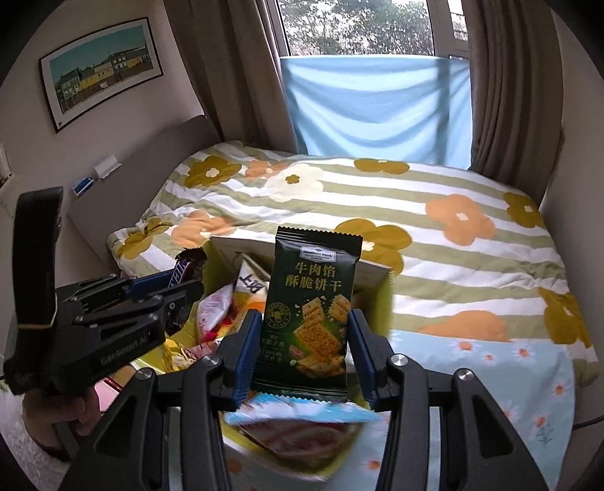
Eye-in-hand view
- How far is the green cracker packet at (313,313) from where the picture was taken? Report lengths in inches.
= 4.6
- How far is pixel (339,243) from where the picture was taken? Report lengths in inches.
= 5.2
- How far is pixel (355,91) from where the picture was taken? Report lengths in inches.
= 40.3
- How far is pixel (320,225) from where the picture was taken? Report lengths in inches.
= 31.4
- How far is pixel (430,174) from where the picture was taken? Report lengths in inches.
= 33.7
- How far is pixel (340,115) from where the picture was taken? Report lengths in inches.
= 45.7
